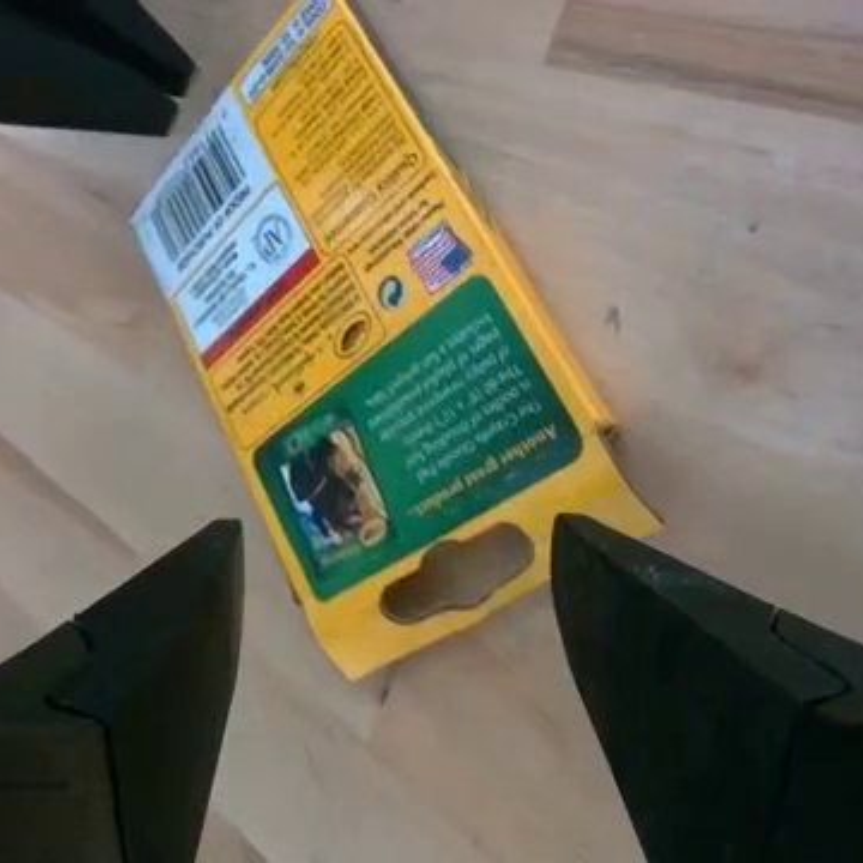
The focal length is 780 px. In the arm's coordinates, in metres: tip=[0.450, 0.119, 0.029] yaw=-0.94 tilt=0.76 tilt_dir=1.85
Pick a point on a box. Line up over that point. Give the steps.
Box: at (415, 415)
Going straight down, the gripper lands at: (494, 530)
Error right in the image ≈ -0.016 m
Error up in the image ≈ 0.017 m
Image right, in the arm's axes = (cos(yaw), sin(yaw)) = (cos(-0.94), sin(-0.94)) = (0.590, -0.808)
Image up, in the arm's axes = (-sin(yaw), cos(yaw)) = (0.808, 0.590)
Move = error right · image right + error up · image up = -0.016 · (0.590, -0.808) + 0.017 · (0.808, 0.590) = (0.004, 0.023) m
New position = tip + move = (0.450, 0.119) + (0.004, 0.023) = (0.454, 0.142) m
Distance to move = √(0.004² + 0.023²) = 0.023 m
Lined up already (within 0.02 m)? 0.023 ≥ 0.02, so no
